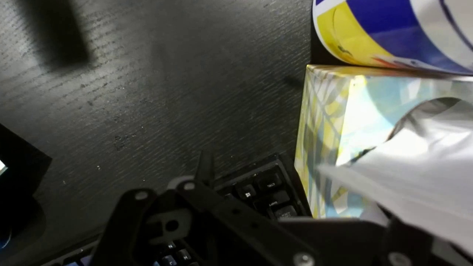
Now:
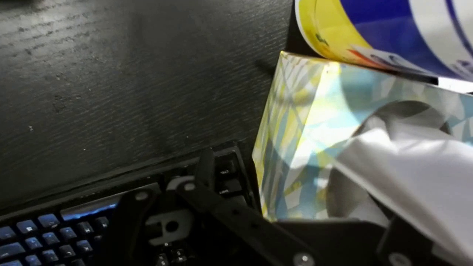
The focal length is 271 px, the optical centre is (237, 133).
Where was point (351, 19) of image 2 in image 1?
[367, 32]
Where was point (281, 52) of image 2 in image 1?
[307, 66]
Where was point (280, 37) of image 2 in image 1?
[304, 52]
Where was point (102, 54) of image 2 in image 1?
[149, 94]
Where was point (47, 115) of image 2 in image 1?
[110, 154]
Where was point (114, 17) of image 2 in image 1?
[155, 62]
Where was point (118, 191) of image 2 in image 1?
hidden
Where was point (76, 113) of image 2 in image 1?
[133, 149]
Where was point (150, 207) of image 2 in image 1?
on the gripper
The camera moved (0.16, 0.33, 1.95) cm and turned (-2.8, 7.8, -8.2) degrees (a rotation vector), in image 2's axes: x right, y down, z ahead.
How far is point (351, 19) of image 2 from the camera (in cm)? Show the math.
Same point in image 1: (367, 32)
Lens distortion: small
Corrected for the turn = (367, 32) rotated by (2.8, -7.8, 8.2) degrees = (339, 39)
Shift in y = 39 - 19 = 20 px
Pixels from centre = 39 - 133 = -94 px
Depth = (focal length * move down - pixels from centre * move ahead) / shift = (271 * 0.33 - (-94) * 1.95) / 20 = (89.43 - (-183.3)) / 20 = 272.73 / 20 = 13.6 cm
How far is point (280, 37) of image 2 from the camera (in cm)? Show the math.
Same point in image 1: (304, 52)
Lens distortion: small
Corrected for the turn = (304, 52) rotated by (2.8, -7.8, 8.2) degrees = (278, 47)
Shift in y = 47 - 37 = 10 px
Pixels from centre = 47 - 133 = -86 px
Depth = (focal length * move down - pixels from centre * move ahead) / shift = (271 * 0.33 - (-86) * 1.95) / 10 = (89.43 - (-167.7)) / 10 = 257.13 / 10 = 25.7 cm
